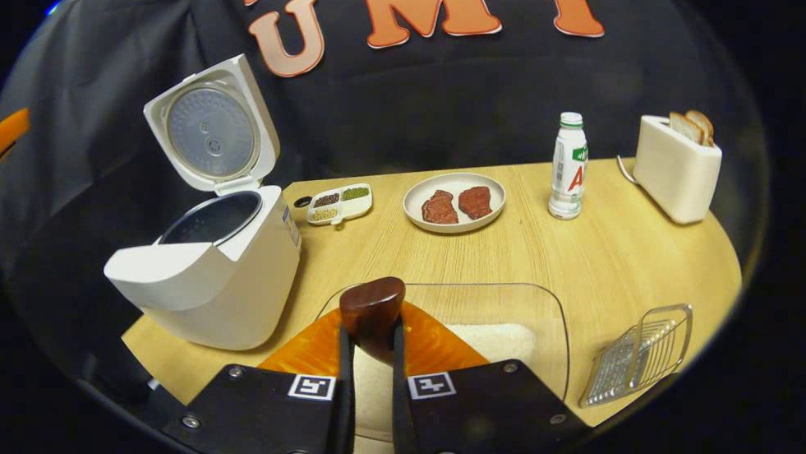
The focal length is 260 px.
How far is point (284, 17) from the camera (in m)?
0.681
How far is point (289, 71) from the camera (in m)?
0.805
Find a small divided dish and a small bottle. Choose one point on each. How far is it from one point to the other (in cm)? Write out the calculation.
Small divided dish: at (339, 203), depth ~ 64.8 cm
Small bottle: at (569, 150), depth ~ 31.6 cm
Difference in the image plane ~ 39.8 cm
Depth difference = 64.8 - 31.6 = 33.2 cm
Total distance = sqrt(difference in the image plane**2 + depth difference**2) = sqrt(39.8**2 + 33.2**2) = 51.8 cm
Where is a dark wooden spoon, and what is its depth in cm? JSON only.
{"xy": [369, 304], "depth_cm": 10.2}
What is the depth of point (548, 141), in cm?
61.0
